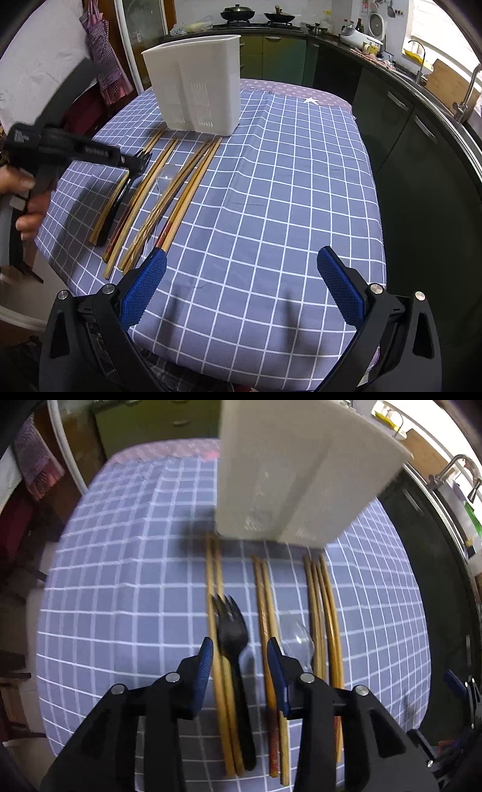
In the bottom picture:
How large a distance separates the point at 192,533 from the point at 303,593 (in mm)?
133

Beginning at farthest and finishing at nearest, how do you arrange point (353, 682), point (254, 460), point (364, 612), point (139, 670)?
point (364, 612), point (353, 682), point (139, 670), point (254, 460)

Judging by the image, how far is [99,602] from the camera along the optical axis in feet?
0.49

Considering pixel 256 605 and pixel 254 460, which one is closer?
pixel 254 460

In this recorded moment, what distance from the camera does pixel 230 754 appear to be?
0.387 feet

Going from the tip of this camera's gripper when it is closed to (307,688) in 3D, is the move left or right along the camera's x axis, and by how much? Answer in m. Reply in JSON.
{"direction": "right", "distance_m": 0.030}

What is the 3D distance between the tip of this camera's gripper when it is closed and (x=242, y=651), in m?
0.03

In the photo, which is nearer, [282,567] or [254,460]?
[254,460]

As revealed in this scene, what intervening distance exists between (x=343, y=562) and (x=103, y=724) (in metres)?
0.26

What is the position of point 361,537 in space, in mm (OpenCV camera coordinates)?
(190, -93, 231)

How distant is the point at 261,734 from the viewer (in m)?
0.13

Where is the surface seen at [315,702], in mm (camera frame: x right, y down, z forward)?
(30, 42, 61)

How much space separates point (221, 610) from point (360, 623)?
16.1 cm

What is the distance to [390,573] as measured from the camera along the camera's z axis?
219mm

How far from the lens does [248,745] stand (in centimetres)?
12.4

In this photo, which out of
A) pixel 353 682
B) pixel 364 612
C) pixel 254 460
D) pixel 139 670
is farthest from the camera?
pixel 364 612

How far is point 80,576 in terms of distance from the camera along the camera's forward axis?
0.15 meters

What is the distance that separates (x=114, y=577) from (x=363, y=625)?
0.918ft

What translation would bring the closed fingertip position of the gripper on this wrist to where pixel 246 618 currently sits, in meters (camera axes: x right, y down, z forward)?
(0.007, -0.016, 0.035)

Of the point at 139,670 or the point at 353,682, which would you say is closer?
the point at 139,670

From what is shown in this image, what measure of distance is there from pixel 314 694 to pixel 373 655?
167mm

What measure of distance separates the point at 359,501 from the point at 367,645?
156 mm

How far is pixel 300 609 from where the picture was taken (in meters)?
0.18

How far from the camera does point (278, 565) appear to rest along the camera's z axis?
18.8 centimetres

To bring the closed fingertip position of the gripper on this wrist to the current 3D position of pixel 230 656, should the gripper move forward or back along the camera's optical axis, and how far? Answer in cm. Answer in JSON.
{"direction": "forward", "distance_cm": 1.9}

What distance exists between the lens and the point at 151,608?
0.15m

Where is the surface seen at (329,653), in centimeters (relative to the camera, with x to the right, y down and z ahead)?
(9.1, 5.5, 16.4)
